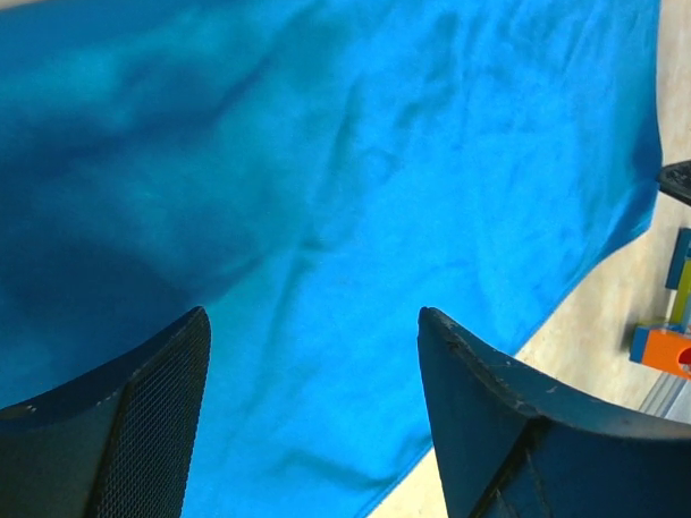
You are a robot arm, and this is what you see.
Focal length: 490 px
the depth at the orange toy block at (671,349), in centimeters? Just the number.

43.2

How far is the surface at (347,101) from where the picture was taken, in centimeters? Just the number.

18.5

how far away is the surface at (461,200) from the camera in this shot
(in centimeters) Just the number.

24.8

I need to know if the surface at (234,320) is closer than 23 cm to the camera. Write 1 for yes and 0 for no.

1

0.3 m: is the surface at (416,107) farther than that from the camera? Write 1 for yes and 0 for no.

0

